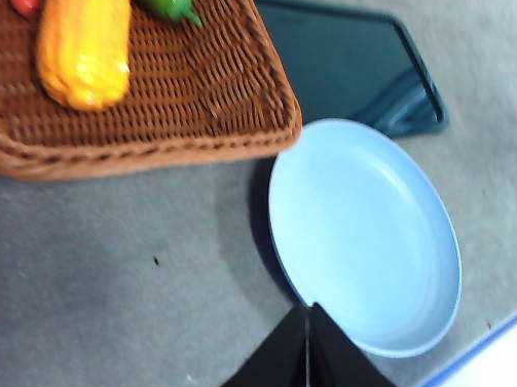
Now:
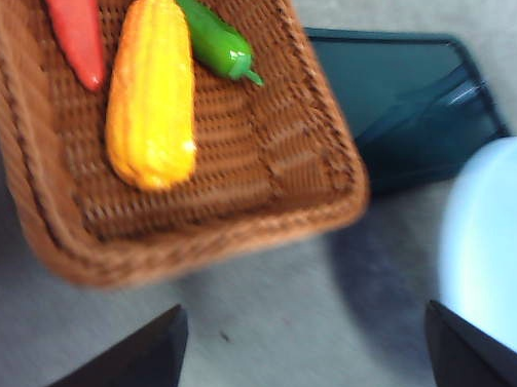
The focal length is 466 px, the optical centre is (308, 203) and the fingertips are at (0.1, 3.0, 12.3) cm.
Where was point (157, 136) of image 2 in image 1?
[90, 52]
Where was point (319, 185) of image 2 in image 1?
[256, 123]
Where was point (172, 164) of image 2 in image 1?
[104, 80]
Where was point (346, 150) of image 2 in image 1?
[283, 87]
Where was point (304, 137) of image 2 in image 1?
[243, 77]
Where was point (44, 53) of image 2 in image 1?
out of view
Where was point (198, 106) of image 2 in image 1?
[136, 44]
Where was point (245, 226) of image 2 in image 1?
[178, 141]
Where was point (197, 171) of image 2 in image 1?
[132, 102]
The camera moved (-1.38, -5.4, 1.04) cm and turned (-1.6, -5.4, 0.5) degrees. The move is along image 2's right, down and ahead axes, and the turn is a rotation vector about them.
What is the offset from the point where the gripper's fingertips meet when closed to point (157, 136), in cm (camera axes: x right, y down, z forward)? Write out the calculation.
In image 1: (90, 52)
Lens distortion: small
Without the rotation = (90, 52) rotated by (1.6, 5.4, -0.5) degrees = (138, 45)
Disparity in y = 45 - 136 = -91 px
Pixels from centre = 45 - 203 = -158 px
Depth = (focal length · move down - pixels from centre · move ahead) / disparity = (466 · (-5.4) - (-158) · 1.04) / (-91) = (-2516.4 - (-164.32)) / (-91) = -2352.08 / (-91) = 25.8 cm
Right of the camera = (x - centre x) · depth / focal length = (157 - 308) · 25.8 / 466 = -8.4 cm
Down from the camera = (y - centre y) · depth / focal length = (136 - 203) · 25.8 / 466 = -3.7 cm
From the fingertips = (right, down, depth) - fingertips = (-8.4, -3.7, 25.8) - (0.1, 3.0, 12.3) = (-8.5, -6.7, 13.5) cm
Would the fingertips close on that exact spot? no
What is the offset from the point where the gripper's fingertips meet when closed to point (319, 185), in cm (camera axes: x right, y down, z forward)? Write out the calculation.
In image 1: (256, 123)
Lens distortion: small
Without the rotation = (256, 123) rotated by (1.6, 5.4, -0.5) degrees = (299, 110)
Disparity in y = 110 - 185 = -75 px
Pixels from centre = 110 - 203 = -93 px
Depth = (focal length · move down - pixels from centre · move ahead) / disparity = (466 · (-5.4) - (-93) · 1.04) / (-75) = (-2516.4 - (-96.72)) / (-75) = -2419.68 / (-75) = 32.3 cm
Right of the camera = (x - centre x) · depth / focal length = (319 - 308) · 32.3 / 466 = 0.8 cm
Down from the camera = (y - centre y) · depth / focal length = (185 - 203) · 32.3 / 466 = -1.2 cm
From the fingertips = (right, down, depth) - fingertips = (0.8, -1.2, 32.3) - (0.1, 3.0, 12.3) = (0.7, -4.2, 20.0) cm
Would the fingertips close on that exact spot? no
